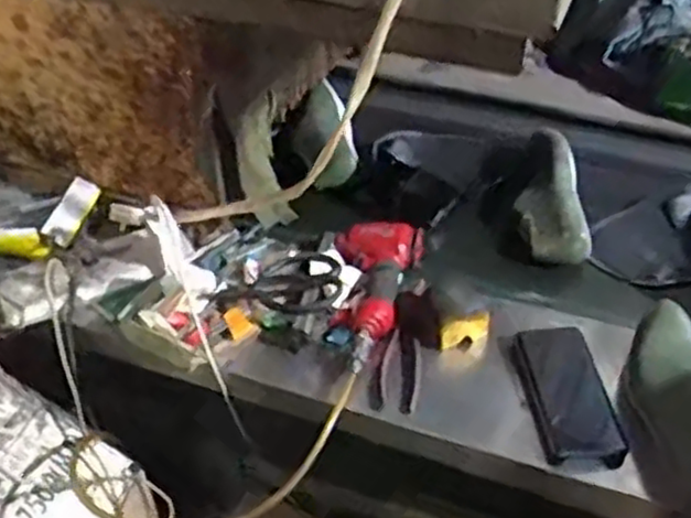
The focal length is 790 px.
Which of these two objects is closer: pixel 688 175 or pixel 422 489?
pixel 688 175

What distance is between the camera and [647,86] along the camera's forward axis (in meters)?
1.218

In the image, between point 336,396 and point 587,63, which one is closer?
point 336,396

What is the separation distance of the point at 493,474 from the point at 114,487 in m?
0.466

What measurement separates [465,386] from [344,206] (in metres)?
0.389

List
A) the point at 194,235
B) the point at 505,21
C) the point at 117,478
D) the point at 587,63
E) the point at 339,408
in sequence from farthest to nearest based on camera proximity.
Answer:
the point at 587,63 → the point at 194,235 → the point at 117,478 → the point at 339,408 → the point at 505,21

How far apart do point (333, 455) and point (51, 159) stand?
0.669 meters

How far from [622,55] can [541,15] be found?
53.6cm

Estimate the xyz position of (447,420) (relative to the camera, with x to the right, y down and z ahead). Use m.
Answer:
(0.111, 0.175, 0.849)

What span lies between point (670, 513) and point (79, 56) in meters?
0.827

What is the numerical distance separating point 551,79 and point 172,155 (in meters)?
0.633

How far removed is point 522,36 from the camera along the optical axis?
2.564ft

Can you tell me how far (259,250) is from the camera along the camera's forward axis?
1034mm

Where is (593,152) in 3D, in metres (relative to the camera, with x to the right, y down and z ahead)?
(0.373, -0.160, 1.172)

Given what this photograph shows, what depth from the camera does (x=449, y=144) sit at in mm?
1227

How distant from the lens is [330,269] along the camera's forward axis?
3.182 feet

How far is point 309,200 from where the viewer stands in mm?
1164

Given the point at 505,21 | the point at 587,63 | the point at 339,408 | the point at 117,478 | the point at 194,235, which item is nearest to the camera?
the point at 505,21

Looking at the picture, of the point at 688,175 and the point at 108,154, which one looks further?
the point at 688,175

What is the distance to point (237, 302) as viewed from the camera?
0.959 meters

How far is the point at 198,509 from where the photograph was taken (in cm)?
135.3

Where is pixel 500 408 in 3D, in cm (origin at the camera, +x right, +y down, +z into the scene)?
(17.1, 16.4, 85.9)

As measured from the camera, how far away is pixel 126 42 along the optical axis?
0.920 meters
